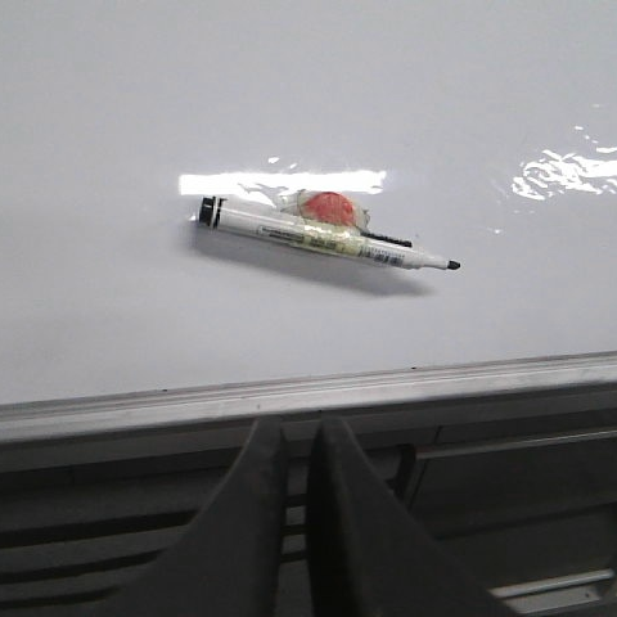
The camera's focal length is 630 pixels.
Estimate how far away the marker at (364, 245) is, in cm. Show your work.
Actual size ≈ 13.6 cm
Edges: (201, 209), (459, 267)
Size in pixels = √((459 − 201)² + (267 − 209)²) = 264 px
Distance from the camera = focal length × actual size ÷ size in pixels = 630 × 13.6 ÷ 264 = 32.5 cm
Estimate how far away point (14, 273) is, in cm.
29.9
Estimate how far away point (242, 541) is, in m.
0.07
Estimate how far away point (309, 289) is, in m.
0.34
